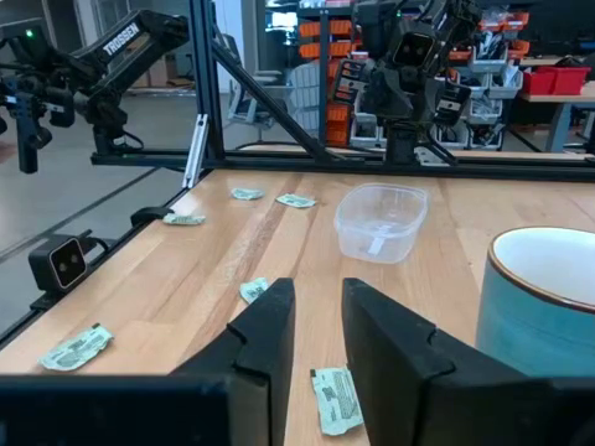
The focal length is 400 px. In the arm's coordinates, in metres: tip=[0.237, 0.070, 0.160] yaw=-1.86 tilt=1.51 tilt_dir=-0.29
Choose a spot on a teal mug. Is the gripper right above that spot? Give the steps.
Teal mug: pixel (577, 304)
Going straight down, the gripper lands: below the picture
Gap right in the picture ≈ 0.131 m
Gap up in the picture ≈ 0.066 m
Picture right, in the arm's axes = (cos(yaw), sin(yaw)) = (cos(-1.86), sin(-1.86)) = (-0.285, -0.958)
Picture up, in the arm's axes = (-sin(yaw), cos(yaw)) = (0.958, -0.285)
Move = gap right · picture right + gap up · picture up = 0.131 · (-0.285, -0.958) + 0.066 · (0.958, -0.285) = (0.026, -0.144) m
Goal = tip + move = (0.237, 0.070) + (0.026, -0.144) = (0.263, -0.074) m
Length of the move = √(0.026² + (-0.144)²) = 0.146 m
Lined up (within 0.02 m)? 0.146 ≥ 0.02, so no
